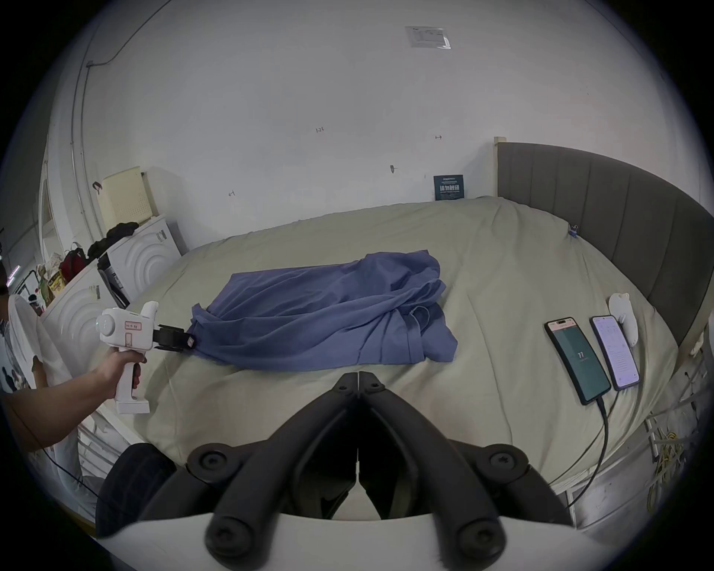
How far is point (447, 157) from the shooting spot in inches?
36.96

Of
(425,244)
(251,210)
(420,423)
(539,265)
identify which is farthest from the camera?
(251,210)

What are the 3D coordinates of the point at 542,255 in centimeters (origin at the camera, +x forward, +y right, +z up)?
(39.2, 46.3, 7.5)

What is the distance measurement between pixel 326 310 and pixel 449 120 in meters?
1.160

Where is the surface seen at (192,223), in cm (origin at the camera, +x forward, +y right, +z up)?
(121.8, -122.3, 46.3)

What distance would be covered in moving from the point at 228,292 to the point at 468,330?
0.605 m

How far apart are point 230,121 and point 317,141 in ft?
1.909

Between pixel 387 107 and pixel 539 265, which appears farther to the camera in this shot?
pixel 387 107

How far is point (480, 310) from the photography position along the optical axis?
32.9 cm

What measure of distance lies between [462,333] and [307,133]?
3.794 feet

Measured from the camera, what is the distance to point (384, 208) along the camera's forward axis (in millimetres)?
979

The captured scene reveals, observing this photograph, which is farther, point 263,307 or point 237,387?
point 263,307

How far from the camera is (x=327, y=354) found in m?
0.310

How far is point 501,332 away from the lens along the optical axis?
0.282 m

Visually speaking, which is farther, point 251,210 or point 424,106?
point 251,210

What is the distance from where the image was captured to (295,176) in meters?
1.046

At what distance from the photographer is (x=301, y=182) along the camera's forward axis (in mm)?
1066

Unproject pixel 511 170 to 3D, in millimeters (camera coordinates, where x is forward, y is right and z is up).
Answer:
(725, 732, 549)

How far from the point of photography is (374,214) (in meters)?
0.910

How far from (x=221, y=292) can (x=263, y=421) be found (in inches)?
17.93

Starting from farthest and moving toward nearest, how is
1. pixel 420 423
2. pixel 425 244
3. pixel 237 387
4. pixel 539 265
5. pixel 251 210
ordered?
pixel 251 210 > pixel 425 244 > pixel 539 265 > pixel 237 387 > pixel 420 423

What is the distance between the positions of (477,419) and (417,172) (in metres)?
1.133

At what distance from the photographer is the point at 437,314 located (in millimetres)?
328
